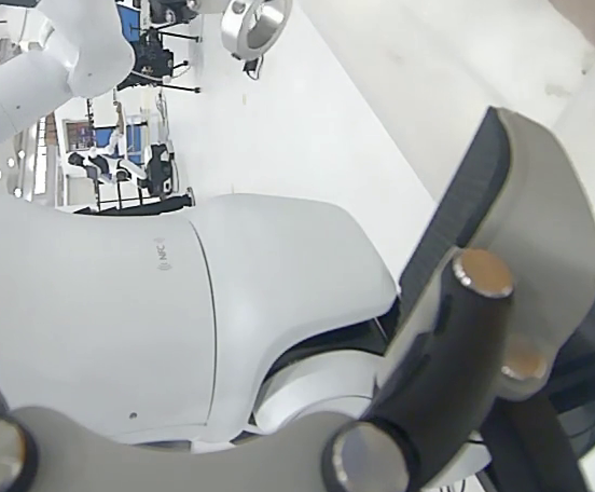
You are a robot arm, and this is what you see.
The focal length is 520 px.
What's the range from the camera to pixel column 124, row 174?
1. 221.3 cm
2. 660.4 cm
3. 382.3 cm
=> 3
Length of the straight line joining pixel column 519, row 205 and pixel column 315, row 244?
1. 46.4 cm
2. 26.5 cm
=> 1
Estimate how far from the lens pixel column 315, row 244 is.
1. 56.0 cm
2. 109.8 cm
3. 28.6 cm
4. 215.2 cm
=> 1
